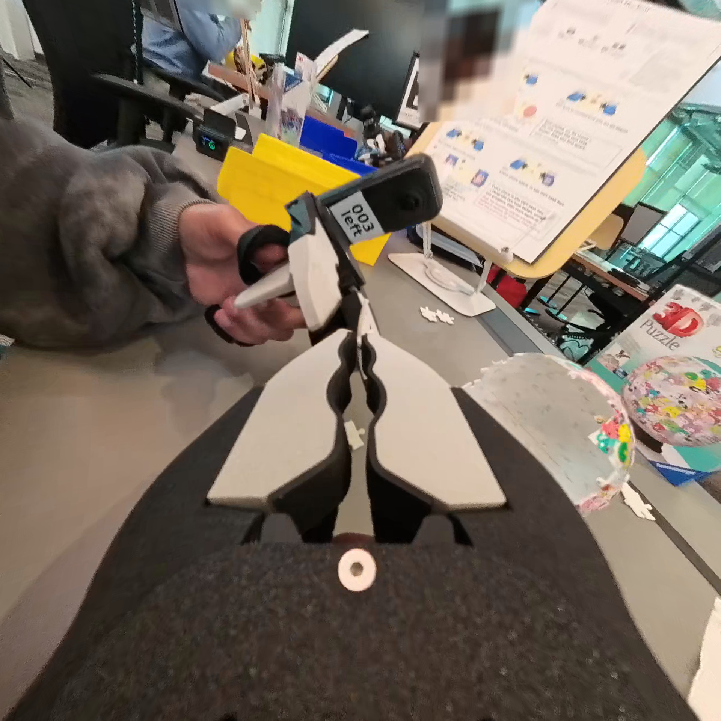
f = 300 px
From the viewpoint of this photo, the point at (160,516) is 6.0 cm away.
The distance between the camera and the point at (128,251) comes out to 21.8 cm.
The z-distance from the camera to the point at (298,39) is 274.7 cm.
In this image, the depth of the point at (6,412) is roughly 18.5 cm.
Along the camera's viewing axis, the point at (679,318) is 40.5 cm out.
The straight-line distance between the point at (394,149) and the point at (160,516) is 124.8 cm.
